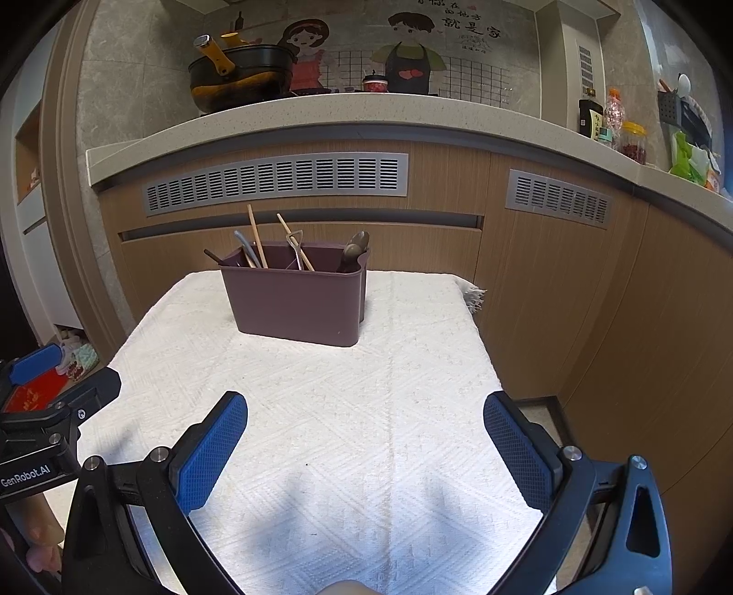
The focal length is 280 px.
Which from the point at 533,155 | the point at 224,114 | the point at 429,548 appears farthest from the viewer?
the point at 533,155

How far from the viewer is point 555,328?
24.02 inches

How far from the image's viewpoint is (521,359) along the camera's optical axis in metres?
0.669

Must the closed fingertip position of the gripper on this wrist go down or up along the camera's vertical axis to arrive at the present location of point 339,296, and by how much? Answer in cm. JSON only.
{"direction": "up", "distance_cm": 5.3}

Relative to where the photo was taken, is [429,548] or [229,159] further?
[229,159]

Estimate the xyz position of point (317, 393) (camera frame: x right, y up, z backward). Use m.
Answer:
(-0.052, -0.090, -0.296)

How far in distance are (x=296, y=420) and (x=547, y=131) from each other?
59.7 cm

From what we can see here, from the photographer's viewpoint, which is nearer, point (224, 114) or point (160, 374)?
point (160, 374)

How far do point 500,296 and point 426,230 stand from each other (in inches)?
8.96

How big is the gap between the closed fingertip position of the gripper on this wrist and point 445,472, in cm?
15.5

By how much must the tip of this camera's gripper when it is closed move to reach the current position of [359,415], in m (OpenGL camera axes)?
(-0.006, -0.070, -0.143)

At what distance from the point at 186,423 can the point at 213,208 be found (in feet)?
1.421

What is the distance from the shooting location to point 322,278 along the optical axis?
30.8 centimetres

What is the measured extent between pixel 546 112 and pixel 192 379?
1.306 meters

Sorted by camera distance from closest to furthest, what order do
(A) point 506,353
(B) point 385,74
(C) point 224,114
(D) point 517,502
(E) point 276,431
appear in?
(D) point 517,502 → (E) point 276,431 → (C) point 224,114 → (A) point 506,353 → (B) point 385,74

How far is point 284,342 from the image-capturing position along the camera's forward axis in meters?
0.366

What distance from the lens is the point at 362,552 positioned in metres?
0.155

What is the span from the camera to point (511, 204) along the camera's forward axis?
0.463 metres

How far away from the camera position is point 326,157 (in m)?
0.442

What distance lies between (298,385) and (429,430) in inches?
5.92

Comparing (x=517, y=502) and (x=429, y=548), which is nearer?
(x=429, y=548)

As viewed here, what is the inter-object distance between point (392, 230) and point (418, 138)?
181 mm

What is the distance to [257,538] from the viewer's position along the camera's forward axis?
0.515 feet

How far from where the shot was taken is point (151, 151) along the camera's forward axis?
392mm

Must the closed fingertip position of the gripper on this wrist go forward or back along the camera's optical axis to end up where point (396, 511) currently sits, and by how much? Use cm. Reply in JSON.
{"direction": "forward", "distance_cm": 5.6}

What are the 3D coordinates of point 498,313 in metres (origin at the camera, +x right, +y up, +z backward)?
(0.305, -0.007, -0.596)

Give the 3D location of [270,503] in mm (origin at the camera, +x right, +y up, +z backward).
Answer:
(-79, -162, -186)
